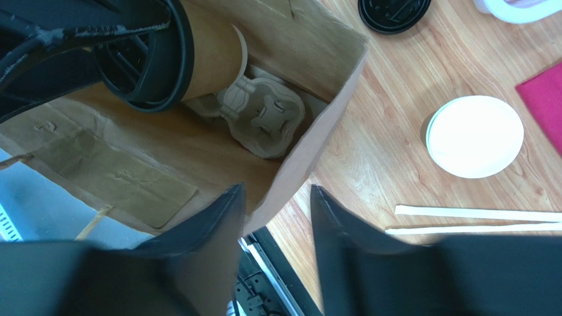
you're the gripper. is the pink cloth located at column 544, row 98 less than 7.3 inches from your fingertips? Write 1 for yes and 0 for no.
0

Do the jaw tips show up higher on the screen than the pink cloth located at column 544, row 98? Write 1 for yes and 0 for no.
0

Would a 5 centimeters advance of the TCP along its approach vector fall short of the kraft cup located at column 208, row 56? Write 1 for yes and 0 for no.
1

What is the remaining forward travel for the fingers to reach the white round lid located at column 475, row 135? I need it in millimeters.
126 millimeters

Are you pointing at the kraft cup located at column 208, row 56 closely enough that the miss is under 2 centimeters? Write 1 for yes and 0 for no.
0

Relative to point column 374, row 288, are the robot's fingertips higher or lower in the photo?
Higher

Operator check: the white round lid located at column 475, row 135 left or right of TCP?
Right

